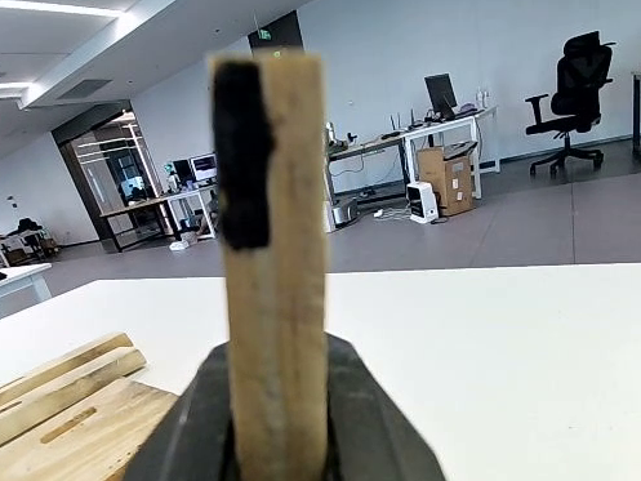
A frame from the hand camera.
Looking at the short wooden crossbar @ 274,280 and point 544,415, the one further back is point 544,415.
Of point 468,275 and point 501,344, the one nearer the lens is point 501,344.
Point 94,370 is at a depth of 0.327 meters.
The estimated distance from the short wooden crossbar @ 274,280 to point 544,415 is 0.234 meters.
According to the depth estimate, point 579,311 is 0.314 meters from the camera.
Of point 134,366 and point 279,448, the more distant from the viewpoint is point 134,366.
